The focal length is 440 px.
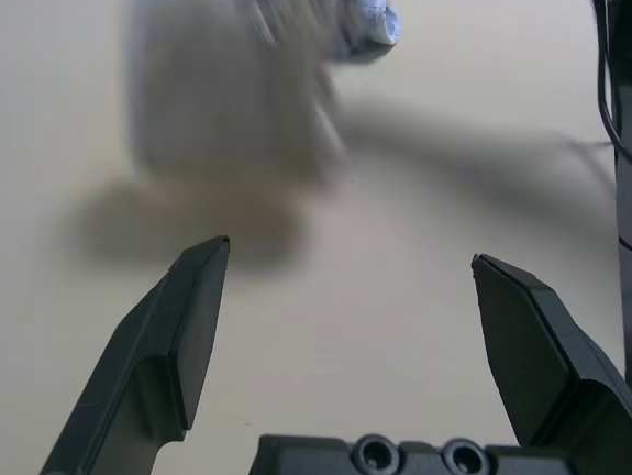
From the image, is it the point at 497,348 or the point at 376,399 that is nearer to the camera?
the point at 497,348

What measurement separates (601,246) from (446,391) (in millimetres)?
156

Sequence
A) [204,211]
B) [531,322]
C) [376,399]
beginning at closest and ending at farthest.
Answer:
[531,322]
[376,399]
[204,211]

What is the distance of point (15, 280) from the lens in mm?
296

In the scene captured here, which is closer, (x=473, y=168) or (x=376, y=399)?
(x=376, y=399)

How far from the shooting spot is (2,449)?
22.8 cm

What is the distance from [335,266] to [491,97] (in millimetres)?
244

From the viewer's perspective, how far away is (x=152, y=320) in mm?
85

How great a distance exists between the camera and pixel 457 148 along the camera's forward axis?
0.366 metres

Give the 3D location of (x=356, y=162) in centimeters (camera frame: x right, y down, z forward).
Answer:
(3.4, -6.2, 36.1)

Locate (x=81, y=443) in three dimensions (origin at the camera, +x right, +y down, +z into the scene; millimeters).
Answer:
(-34, 30, 62)

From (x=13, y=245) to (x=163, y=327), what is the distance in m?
0.302

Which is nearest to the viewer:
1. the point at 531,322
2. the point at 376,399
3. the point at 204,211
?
the point at 531,322

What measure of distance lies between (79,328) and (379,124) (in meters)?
0.287

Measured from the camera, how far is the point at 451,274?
0.286 metres

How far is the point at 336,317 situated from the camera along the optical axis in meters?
0.271

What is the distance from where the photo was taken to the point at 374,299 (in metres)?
0.277

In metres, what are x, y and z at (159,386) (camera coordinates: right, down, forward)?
(-0.029, 0.028, 0.081)

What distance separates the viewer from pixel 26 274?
30.0 centimetres

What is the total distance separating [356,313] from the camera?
271mm

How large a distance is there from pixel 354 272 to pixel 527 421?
0.200 metres

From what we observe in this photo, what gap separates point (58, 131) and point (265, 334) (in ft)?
0.967

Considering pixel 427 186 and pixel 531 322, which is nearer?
pixel 531 322
